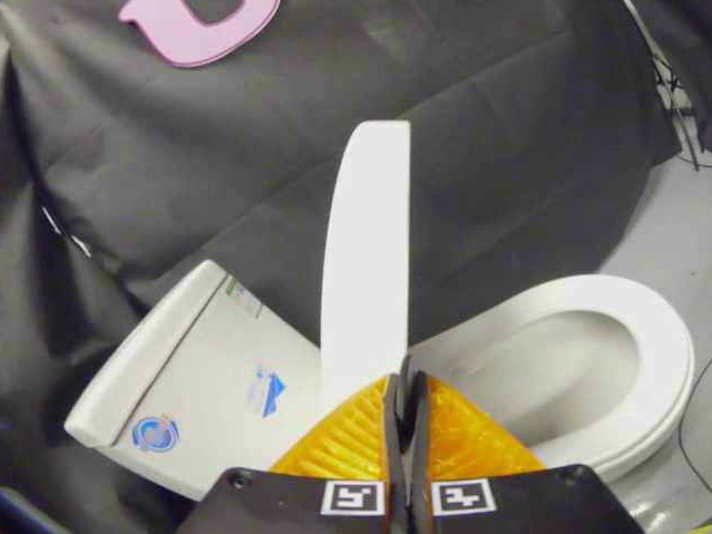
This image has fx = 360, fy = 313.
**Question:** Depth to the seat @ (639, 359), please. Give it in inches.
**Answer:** Approx. 10.2 in.

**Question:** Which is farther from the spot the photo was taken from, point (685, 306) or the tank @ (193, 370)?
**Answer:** Point (685, 306).

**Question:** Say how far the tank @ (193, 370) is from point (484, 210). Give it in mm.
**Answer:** Approx. 615 mm.

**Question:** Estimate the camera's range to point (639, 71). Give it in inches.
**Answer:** Approx. 25.9 in.

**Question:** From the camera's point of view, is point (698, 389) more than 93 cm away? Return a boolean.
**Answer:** False

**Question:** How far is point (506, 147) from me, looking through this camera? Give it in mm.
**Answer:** Approx. 658 mm.

